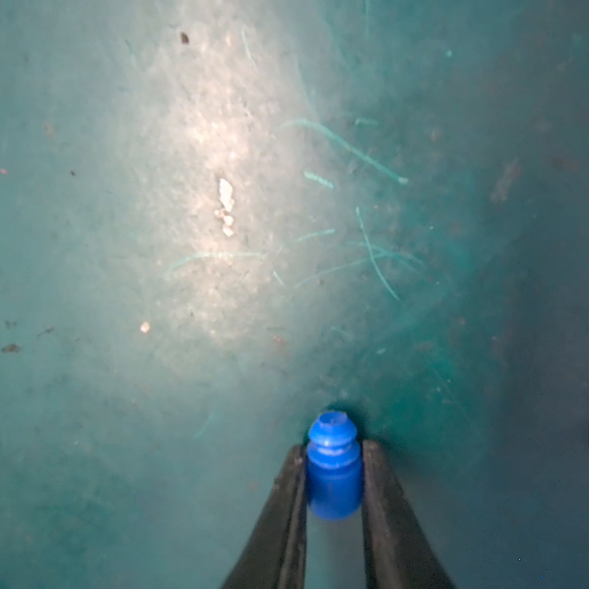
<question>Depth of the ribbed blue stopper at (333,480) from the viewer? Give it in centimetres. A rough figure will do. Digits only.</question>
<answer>9</answer>
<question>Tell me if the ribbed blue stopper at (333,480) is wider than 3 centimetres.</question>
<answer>No</answer>
